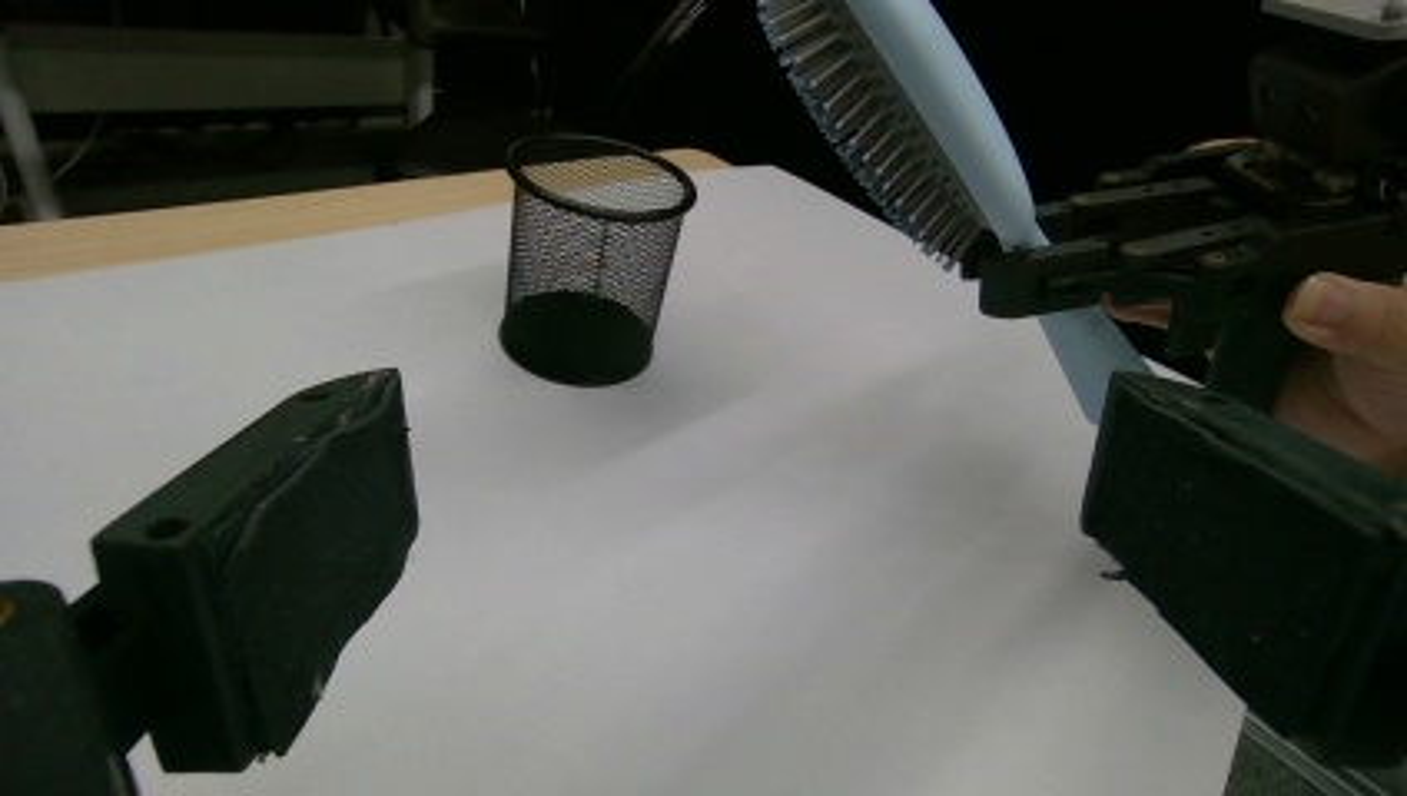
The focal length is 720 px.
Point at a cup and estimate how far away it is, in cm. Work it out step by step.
Position in the image: (565, 330)
Opposite edges: (594, 383), (603, 141)
Size in pixels = √((603 − 594)² + (383 − 141)²) = 242 px
True size ≈ 12.4 cm
Depth = focal length × true size ÷ size in pixels = 720 × 12.4 ÷ 242 = 36.9 cm
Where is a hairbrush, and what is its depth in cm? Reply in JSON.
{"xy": [881, 74], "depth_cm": 21.1}
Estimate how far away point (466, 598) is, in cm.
25.7
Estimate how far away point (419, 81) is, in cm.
163.3
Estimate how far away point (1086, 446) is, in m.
0.439
